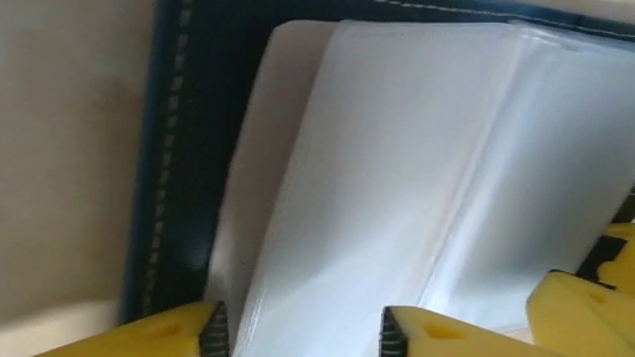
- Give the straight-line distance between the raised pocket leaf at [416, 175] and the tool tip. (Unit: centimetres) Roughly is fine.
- About 4 centimetres from the raised pocket leaf at [416, 175].
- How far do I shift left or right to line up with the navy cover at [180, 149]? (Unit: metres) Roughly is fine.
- Should be 0.02 metres to the left.
